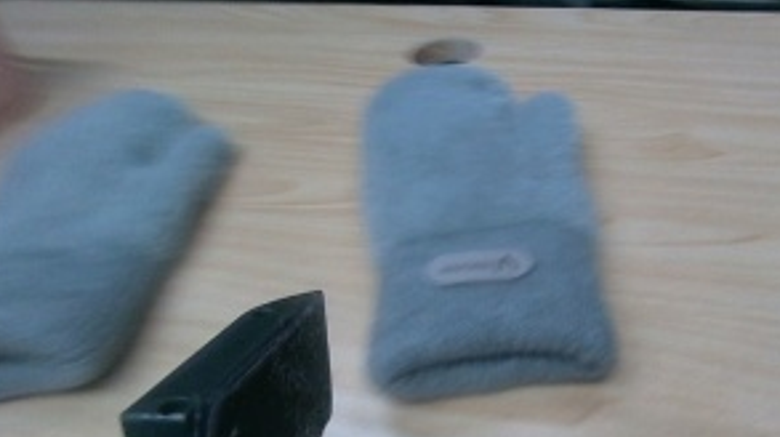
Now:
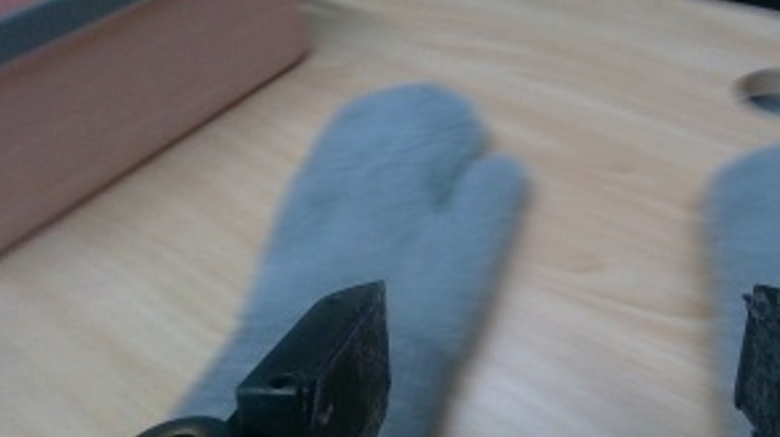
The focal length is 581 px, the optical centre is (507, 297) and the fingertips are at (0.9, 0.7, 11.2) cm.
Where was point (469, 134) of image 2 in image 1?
[175, 119]
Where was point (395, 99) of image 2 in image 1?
[105, 104]
